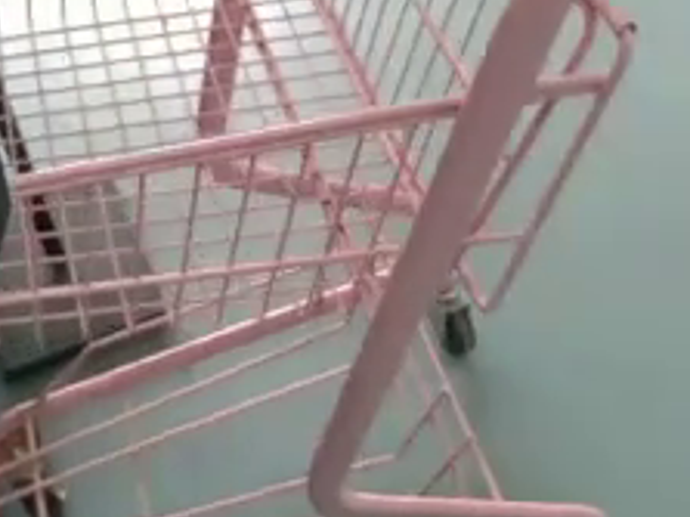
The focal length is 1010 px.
- camera range to the spot at column 586, row 465: 4.1 feet
- straight-line distance the spot at column 663, row 373 to the spot at column 611, row 379: 0.2 feet
- which farther the spot at column 487, row 147 vs the spot at column 663, row 373: the spot at column 663, row 373
- the spot at column 638, row 438 depth estimate: 4.2 feet
- farthest of the spot at column 626, row 168 and the spot at column 205, row 465: the spot at column 626, row 168
